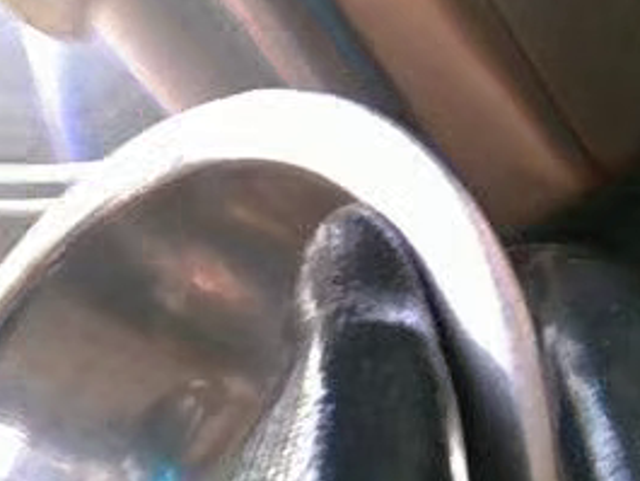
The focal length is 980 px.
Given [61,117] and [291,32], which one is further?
[61,117]

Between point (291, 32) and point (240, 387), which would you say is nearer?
point (240, 387)

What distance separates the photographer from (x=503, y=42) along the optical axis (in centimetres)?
23.6

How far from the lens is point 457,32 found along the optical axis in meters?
0.23

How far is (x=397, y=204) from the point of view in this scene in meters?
0.09

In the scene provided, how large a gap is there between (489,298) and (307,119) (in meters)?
0.04

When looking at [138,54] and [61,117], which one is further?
[61,117]

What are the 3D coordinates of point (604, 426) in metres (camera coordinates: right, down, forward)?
(0.019, 0.012, 0.064)

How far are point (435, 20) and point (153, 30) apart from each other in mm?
135

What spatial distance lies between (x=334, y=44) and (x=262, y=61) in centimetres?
1.9

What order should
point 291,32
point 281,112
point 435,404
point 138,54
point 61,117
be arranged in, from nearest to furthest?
point 435,404 → point 281,112 → point 291,32 → point 138,54 → point 61,117

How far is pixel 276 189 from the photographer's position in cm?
11.7

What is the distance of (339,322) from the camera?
7.2 centimetres

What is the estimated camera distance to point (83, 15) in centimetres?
32.1

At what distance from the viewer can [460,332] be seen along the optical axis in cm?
7.7

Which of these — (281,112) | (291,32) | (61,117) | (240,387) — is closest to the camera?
(281,112)

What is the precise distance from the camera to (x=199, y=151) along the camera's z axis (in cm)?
12.6

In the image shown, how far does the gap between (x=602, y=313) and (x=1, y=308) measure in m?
0.11

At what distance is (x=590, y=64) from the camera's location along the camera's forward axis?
0.793 ft

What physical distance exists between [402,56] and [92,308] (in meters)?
0.12

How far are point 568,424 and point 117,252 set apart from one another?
0.09 m

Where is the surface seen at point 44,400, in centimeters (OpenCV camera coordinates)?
(-4.4, 2.5, 15.4)

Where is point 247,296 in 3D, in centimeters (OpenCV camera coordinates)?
(-1.0, 0.8, 13.8)
